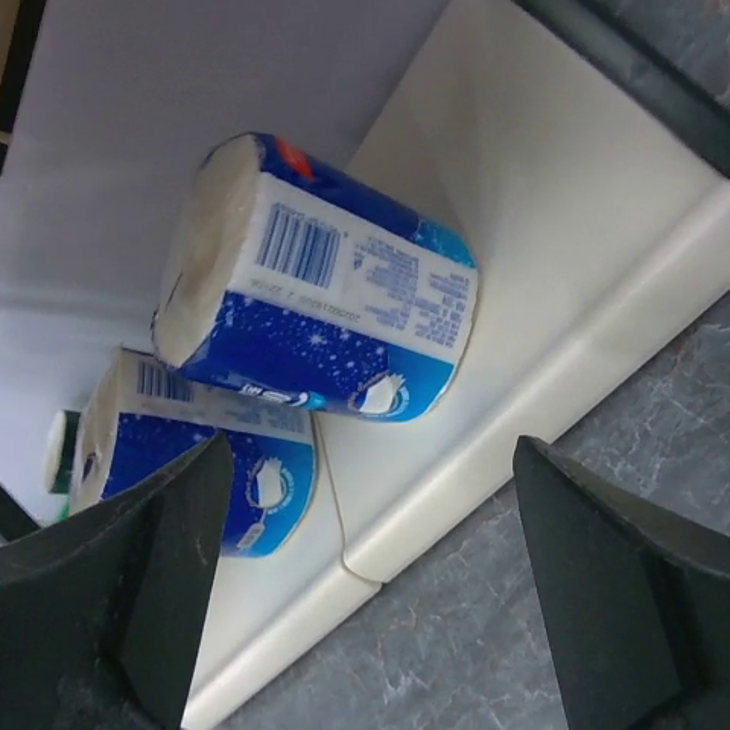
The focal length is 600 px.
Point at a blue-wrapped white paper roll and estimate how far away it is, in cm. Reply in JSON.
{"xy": [315, 295], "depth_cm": 21.5}
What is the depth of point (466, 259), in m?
0.259
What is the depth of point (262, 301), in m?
0.206
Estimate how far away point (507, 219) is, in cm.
25.7
